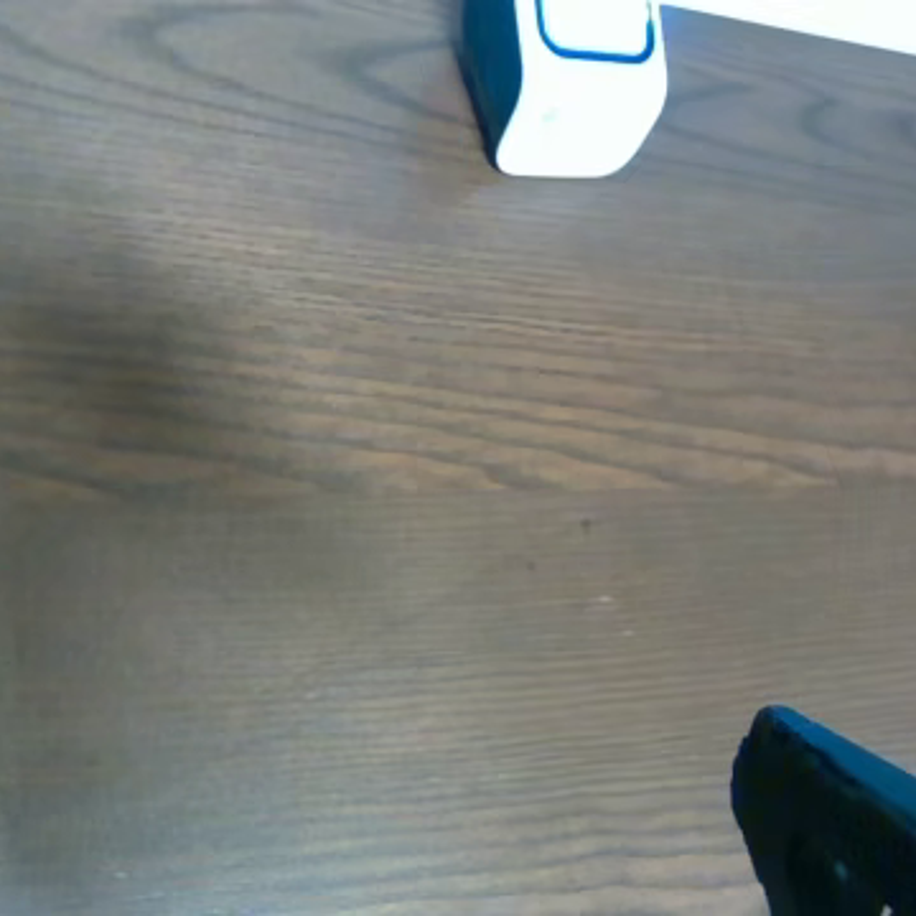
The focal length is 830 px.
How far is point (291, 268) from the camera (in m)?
0.391
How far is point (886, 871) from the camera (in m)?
0.070
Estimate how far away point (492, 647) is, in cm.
34.9
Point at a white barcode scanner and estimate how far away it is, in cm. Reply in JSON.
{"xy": [558, 54], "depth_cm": 40.3}
